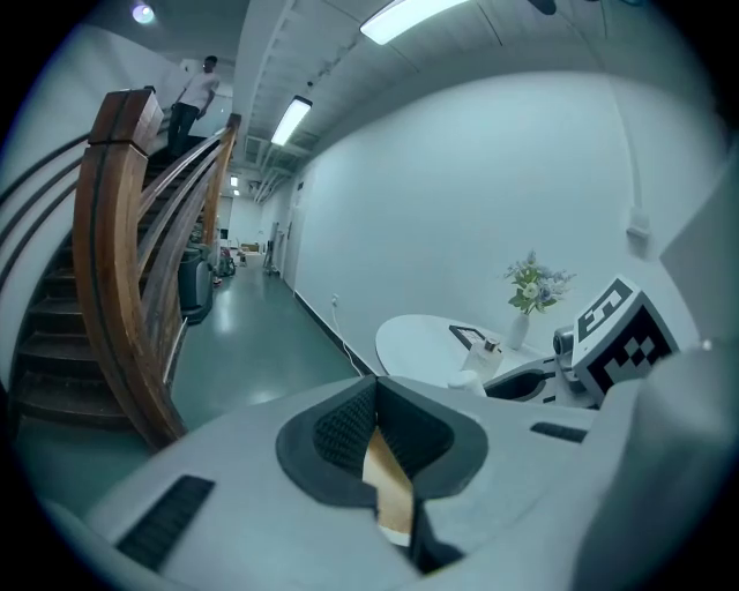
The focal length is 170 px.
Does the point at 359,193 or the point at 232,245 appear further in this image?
the point at 232,245

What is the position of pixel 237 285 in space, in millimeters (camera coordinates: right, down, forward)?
(-2106, -109, 2319)

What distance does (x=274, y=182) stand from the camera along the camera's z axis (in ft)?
11.33

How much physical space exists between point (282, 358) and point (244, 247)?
12.335ft

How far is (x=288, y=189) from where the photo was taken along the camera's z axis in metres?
3.21

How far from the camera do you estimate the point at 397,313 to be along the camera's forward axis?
105.7 cm

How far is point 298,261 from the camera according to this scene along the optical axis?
95.29 inches

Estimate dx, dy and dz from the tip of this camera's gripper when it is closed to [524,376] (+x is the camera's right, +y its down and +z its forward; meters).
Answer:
(0.161, 0.041, 0.036)

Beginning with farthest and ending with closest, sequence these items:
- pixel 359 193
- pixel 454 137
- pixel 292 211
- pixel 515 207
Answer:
pixel 292 211 → pixel 359 193 → pixel 454 137 → pixel 515 207

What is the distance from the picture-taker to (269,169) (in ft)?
9.48

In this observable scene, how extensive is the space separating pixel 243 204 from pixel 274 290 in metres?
2.76

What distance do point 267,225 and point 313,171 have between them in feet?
7.38

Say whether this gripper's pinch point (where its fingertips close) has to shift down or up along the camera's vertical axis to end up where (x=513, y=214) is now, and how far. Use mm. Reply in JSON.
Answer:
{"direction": "up", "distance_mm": 383}

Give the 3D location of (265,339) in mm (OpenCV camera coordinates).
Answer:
(-956, 421, 1379)

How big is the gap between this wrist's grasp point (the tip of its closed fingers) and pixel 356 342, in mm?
1322

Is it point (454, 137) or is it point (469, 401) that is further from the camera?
point (454, 137)

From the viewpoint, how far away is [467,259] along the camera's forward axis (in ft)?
2.44

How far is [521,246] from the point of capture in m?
0.57

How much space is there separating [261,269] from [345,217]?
303.8cm

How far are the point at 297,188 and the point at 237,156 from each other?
158.6cm

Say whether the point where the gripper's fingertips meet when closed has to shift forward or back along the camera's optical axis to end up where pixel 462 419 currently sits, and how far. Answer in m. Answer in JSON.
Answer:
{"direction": "back", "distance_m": 0.054}

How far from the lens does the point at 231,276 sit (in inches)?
104.45

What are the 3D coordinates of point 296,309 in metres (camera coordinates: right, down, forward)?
(-0.973, 0.220, 2.108)

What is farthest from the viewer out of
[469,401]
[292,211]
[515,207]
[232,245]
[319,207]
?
[232,245]

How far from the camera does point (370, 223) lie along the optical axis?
1.25 m

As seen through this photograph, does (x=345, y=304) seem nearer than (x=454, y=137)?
No

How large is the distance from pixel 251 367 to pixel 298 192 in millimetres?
2800
